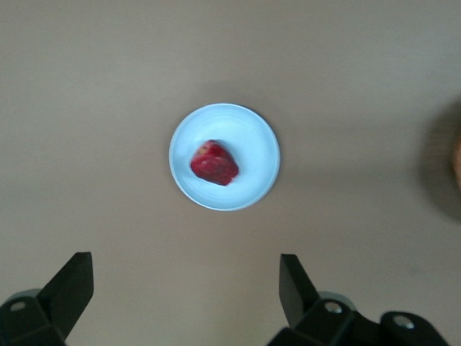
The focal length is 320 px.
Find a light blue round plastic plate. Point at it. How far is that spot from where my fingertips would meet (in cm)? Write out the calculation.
Where the fingertips would meet: at (186, 272), depth ≈ 16.4 cm
Light blue round plastic plate: at (231, 124), depth ≈ 58.5 cm
Ahead = object depth - fingertip depth = 58.5 - 16.4 = 42.1 cm
Right of the fingertips ≈ 5.8 cm
Down from the fingertips ≈ -11.3 cm
Straight-line distance = sqrt(ahead^2 + right^2 + down^2) = sqrt(42.1^2 + 5.8^2 + (-11.3)^2) = 44.0 cm
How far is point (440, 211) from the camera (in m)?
0.578
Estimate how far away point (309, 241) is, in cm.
61.1
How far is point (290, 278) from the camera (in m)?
0.128
